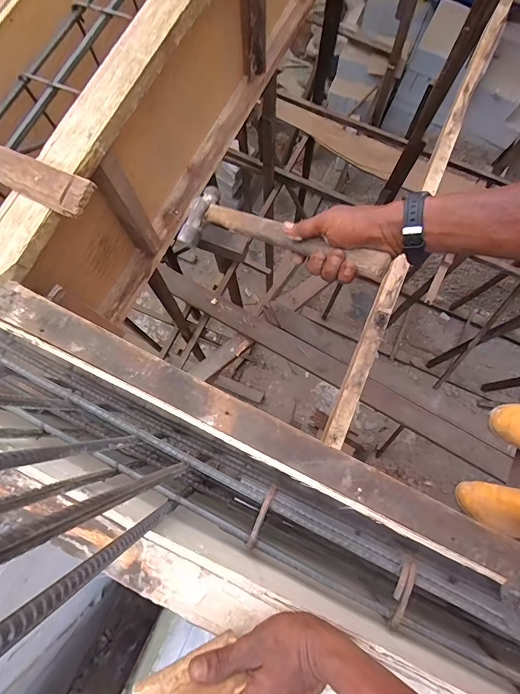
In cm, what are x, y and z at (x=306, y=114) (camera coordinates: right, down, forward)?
(28.7, -142.7, 226.4)

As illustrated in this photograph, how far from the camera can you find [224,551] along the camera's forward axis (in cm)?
46.3

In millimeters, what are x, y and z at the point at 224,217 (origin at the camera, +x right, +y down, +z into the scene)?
(-51, -189, 537)

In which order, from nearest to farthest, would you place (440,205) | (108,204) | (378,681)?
1. (378,681)
2. (440,205)
3. (108,204)

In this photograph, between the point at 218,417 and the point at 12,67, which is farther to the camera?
the point at 12,67

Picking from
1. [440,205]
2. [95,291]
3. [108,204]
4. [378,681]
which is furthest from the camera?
[95,291]

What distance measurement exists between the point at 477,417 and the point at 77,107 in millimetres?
1876

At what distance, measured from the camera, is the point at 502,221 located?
33.8cm

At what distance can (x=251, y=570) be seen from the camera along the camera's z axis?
0.441 metres

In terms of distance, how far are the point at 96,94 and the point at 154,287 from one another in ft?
2.936

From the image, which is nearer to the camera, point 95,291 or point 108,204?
point 108,204

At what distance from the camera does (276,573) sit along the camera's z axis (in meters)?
0.470

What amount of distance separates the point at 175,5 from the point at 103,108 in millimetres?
239

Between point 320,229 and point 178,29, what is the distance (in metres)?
0.499

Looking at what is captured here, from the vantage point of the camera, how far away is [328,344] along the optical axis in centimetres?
183.0

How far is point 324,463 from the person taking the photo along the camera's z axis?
0.477 metres

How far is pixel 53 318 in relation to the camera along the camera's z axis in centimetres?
51.9

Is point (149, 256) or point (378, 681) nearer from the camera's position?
point (378, 681)

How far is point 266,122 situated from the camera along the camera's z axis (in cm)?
178.2

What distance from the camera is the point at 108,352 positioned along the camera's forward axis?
510mm

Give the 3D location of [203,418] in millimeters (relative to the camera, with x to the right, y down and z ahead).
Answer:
(-76, 96, 490)

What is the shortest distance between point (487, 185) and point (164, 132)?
213.7cm

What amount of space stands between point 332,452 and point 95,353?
0.349 metres
